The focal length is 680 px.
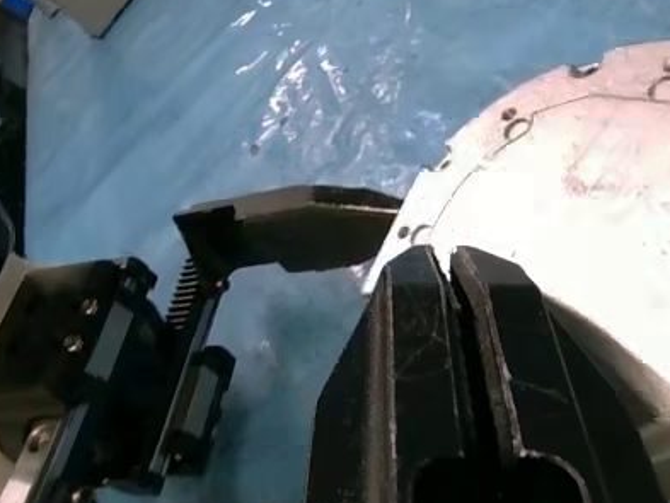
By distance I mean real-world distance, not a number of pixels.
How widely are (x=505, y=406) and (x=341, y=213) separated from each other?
4.03 inches

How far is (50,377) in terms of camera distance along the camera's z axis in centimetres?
15.3

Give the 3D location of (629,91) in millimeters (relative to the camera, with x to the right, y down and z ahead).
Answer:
(49, -26, 107)

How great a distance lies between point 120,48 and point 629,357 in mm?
523

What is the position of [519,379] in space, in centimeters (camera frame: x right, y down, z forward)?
(1.9, 1.3, 6.9)

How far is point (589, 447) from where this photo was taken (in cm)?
6.3

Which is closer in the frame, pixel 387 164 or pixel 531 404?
pixel 531 404

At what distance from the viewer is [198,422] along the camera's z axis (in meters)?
0.183

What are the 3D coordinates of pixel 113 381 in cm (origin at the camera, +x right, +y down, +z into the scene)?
(-5.3, 3.1, 16.6)

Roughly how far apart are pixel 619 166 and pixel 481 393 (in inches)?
1.73

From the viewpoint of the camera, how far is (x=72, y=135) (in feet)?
1.647

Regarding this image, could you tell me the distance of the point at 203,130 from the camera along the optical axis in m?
0.341

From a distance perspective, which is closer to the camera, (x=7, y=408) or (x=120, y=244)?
(x=7, y=408)

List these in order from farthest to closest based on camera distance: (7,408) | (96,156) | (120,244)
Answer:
1. (96,156)
2. (120,244)
3. (7,408)

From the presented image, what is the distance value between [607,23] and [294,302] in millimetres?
127

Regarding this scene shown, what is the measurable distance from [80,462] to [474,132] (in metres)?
0.112

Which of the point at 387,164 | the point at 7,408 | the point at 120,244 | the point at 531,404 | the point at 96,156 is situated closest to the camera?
the point at 531,404

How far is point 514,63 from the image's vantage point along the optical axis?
20.4cm

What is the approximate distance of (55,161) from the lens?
0.499 metres

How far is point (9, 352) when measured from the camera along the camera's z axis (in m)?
0.163

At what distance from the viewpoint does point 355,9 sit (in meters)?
0.294

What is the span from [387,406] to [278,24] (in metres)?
0.307

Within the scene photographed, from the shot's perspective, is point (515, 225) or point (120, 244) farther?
point (120, 244)
